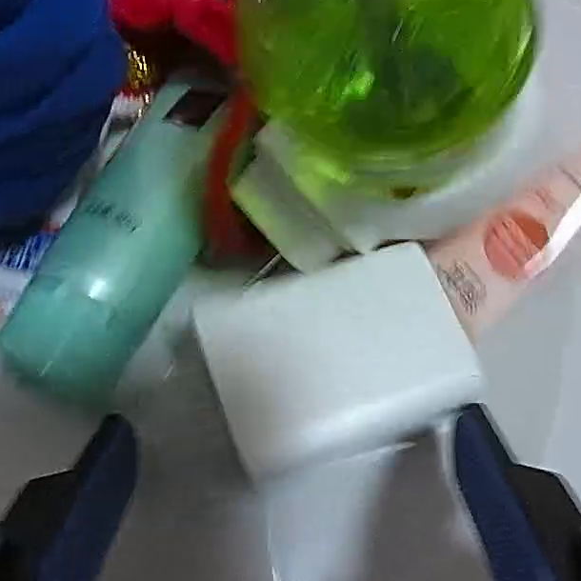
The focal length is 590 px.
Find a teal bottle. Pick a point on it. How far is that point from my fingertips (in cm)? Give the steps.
Where the fingertips would meet: at (299, 434), depth ≈ 12.9 cm
Teal bottle: at (108, 263), depth ≈ 11.7 cm
Ahead = object depth - fingertip depth = 11.7 - 12.9 = -1.2 cm
Right of the fingertips ≈ -4.0 cm
Down from the fingertips ≈ -3.9 cm
Straight-line distance = sqrt(ahead^2 + right^2 + down^2) = sqrt((-1.2)^2 + (-4.0)^2 + (-3.9)^2) = 5.7 cm
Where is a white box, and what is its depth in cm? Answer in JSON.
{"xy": [337, 348], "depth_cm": 11.1}
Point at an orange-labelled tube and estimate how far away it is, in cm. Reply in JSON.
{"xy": [535, 224], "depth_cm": 13.8}
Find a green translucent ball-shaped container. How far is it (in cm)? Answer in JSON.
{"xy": [384, 33], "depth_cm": 8.0}
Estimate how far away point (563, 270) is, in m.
0.144
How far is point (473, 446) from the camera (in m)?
0.099
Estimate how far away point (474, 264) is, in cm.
13.8
